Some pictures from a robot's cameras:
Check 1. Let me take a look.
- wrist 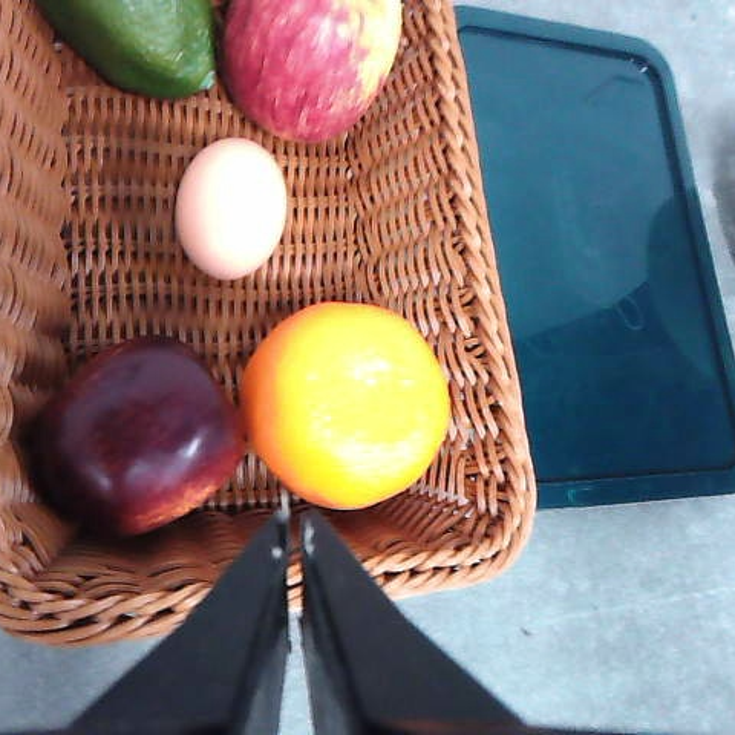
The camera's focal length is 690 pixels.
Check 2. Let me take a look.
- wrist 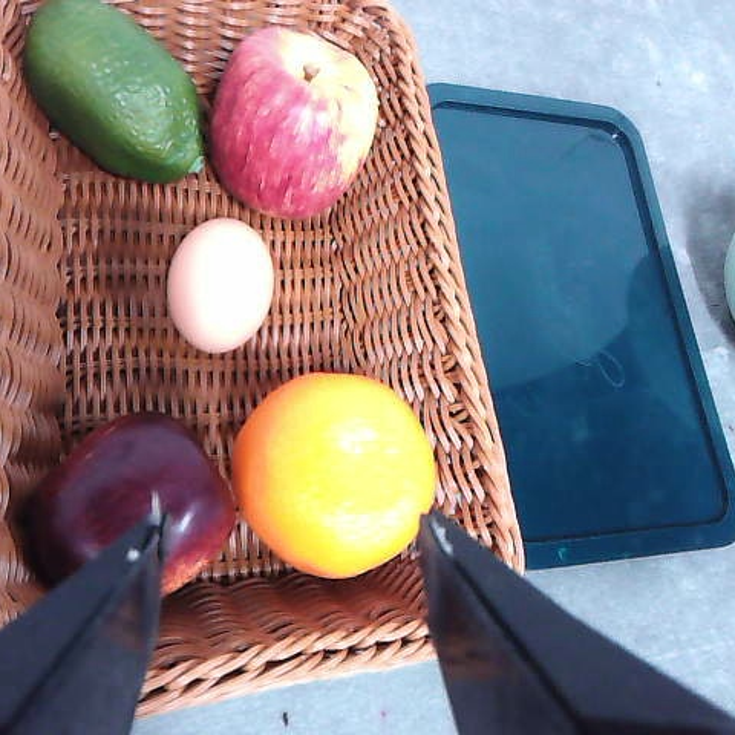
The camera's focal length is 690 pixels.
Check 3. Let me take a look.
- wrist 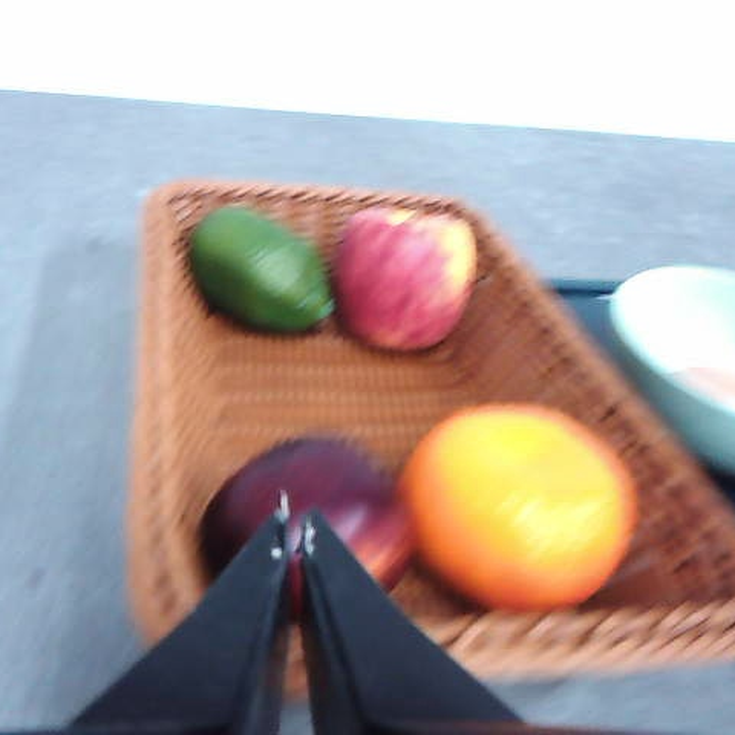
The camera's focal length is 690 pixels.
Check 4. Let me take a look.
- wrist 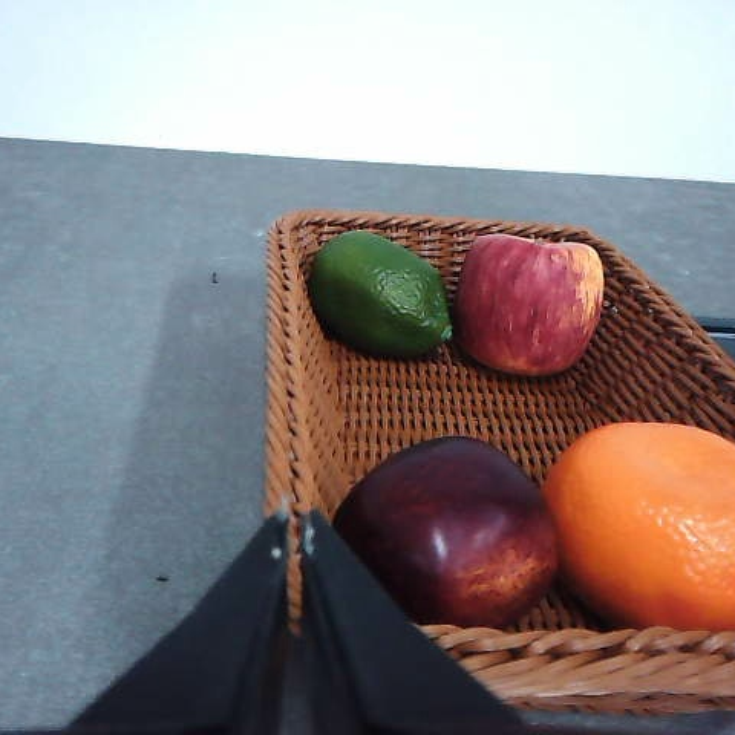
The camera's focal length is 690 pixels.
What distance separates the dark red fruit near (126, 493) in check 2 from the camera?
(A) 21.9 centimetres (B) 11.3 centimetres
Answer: A
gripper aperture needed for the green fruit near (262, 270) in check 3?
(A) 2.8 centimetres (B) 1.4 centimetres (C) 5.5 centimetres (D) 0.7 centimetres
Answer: C
